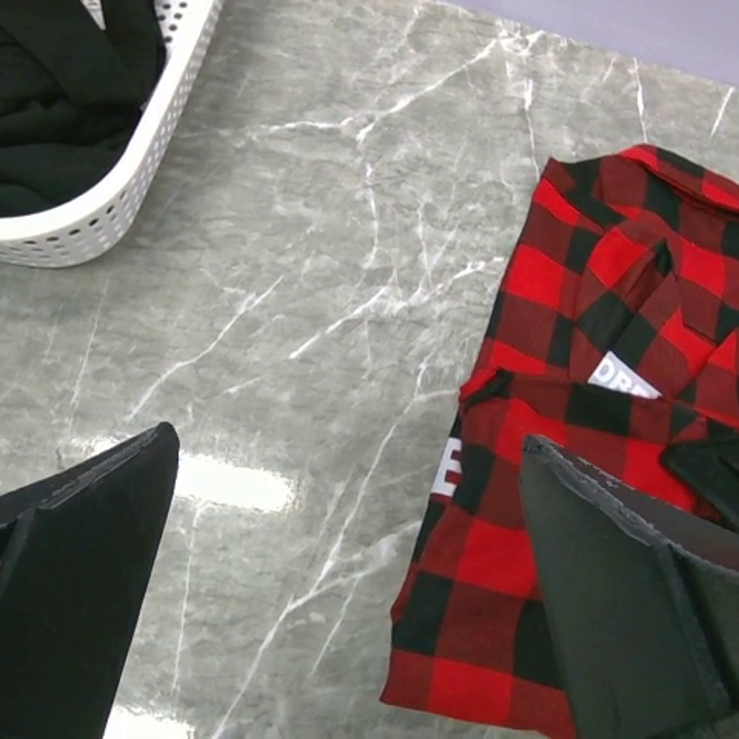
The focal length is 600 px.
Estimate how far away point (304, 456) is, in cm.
36.6
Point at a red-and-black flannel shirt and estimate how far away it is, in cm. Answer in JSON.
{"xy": [602, 307], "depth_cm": 41.4}
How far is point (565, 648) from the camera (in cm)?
11.4
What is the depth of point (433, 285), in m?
0.416
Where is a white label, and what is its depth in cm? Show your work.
Position in the image: (628, 374)
Edges: (597, 366), (646, 398)
Apparent size = √((646 - 597)² + (398 - 366)²) = 59 px
Physical size ≈ 3.9 cm
Depth = focal length · physical size / apparent size = 600 · 3.9 / 59 = 39.7 cm
